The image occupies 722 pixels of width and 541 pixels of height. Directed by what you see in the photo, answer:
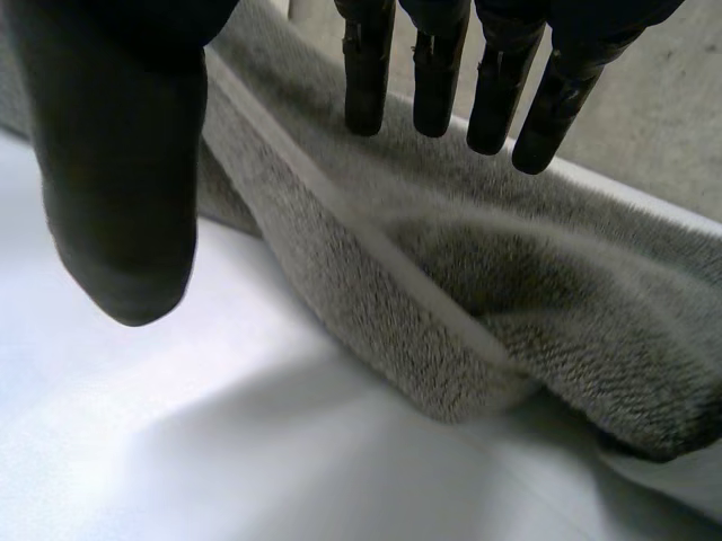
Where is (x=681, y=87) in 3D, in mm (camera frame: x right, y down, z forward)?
(380, -210, 515)

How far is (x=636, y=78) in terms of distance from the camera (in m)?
0.542

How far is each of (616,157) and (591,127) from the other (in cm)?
5.1

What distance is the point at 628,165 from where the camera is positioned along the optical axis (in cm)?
57.1

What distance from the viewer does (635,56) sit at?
0.537m

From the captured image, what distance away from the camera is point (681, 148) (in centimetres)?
53.0

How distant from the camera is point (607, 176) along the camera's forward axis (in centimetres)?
59.0

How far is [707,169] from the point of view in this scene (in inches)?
20.44

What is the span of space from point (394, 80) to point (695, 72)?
43.1 cm

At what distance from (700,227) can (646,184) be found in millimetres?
87

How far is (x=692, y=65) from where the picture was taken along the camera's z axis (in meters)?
0.504

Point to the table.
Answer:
(169, 428)

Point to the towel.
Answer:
(507, 293)

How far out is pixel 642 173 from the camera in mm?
563

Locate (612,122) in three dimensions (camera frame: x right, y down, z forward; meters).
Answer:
(0.330, -0.188, 0.571)
